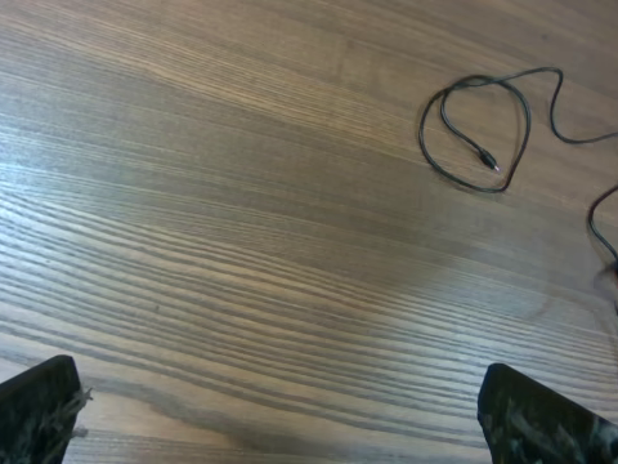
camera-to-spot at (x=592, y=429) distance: 7 cm
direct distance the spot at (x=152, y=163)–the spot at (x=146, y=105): 5 cm
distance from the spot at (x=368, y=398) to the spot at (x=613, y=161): 39 cm
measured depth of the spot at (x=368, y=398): 35 cm
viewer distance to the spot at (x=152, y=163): 33 cm
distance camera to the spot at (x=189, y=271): 32 cm
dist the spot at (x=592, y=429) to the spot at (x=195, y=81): 35 cm
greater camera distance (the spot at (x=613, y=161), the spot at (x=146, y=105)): The spot at (x=613, y=161)
